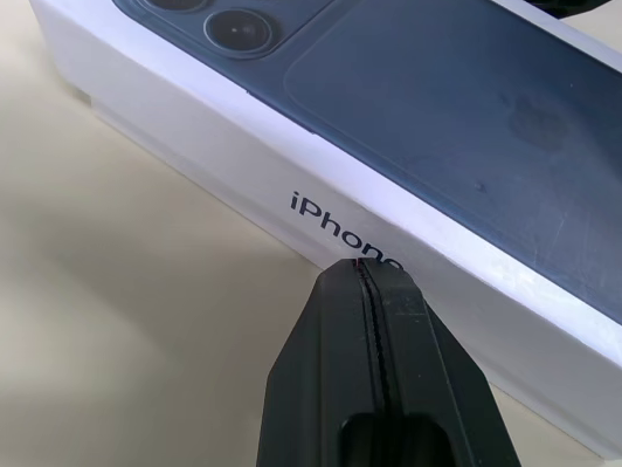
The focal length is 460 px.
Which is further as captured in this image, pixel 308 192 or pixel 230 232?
pixel 230 232

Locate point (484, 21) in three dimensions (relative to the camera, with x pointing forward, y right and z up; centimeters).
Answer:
(11.9, 4.5, 5.6)

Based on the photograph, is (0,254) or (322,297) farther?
(0,254)

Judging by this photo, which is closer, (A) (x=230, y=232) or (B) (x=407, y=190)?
(B) (x=407, y=190)

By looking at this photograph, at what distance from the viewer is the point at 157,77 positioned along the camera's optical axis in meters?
0.092

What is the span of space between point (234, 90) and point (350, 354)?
0.057 m

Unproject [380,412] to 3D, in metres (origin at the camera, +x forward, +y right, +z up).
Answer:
(0.056, 0.009, -0.022)

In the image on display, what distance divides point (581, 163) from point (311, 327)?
7.4 cm

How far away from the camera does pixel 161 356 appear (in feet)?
0.326

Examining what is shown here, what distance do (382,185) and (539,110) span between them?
0.160 feet

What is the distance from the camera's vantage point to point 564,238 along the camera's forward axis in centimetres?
8.9

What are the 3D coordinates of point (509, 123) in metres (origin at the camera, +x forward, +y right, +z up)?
(0.102, 0.044, 0.025)

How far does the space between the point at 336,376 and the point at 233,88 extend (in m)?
0.060

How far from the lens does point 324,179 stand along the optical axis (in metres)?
0.086

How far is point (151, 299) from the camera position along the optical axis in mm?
105

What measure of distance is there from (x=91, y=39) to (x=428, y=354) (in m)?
0.089

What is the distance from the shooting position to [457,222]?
3.41 inches

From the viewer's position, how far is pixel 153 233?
0.115 metres

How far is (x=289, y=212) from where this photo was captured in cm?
10.0

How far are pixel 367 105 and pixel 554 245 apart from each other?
4.6cm

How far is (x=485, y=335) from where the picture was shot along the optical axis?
9.6cm
